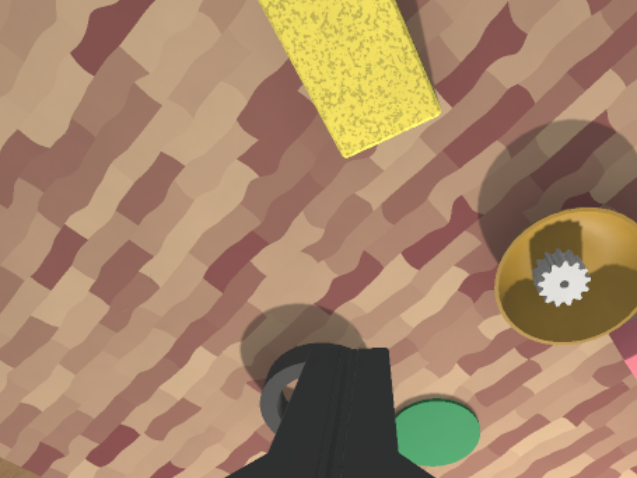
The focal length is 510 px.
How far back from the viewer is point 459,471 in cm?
49.0

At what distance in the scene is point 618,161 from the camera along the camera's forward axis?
0.331 m

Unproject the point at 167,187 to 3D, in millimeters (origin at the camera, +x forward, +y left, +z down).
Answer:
(389, 104, -36)

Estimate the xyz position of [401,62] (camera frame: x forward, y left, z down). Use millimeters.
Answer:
(295, -49, -102)

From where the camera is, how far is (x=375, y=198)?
370 millimetres

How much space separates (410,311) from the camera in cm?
41.1

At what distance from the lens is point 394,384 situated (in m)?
0.448

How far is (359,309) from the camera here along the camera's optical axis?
0.416 m

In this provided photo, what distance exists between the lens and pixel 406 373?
1.447 feet

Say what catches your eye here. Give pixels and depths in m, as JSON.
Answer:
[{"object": "gear", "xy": [560, 276], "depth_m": 0.351}, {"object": "bowl", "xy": [606, 261], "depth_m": 0.361}, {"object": "sponge", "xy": [350, 45], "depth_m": 0.296}, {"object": "coaster", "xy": [437, 432], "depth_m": 0.464}]

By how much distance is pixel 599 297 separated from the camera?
0.371m
